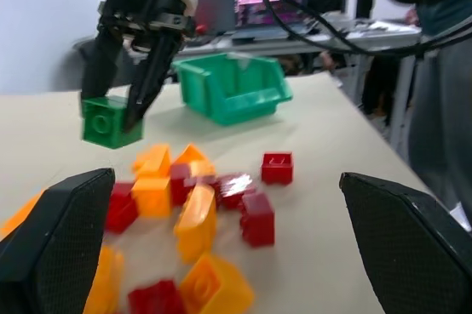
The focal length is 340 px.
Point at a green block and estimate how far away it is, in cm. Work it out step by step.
Location: (103, 112)
Edge pixels: (111, 148), (114, 96)
Apparent size = sqrt((114 - 111)^2 + (148 - 96)^2) = 52 px
Physical size ≈ 4.1 cm
Distance = focal length * physical size / apparent size = 340 * 4.1 / 52 = 26.8 cm
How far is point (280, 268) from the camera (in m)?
0.24
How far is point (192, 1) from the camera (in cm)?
24.9
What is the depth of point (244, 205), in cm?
27.8
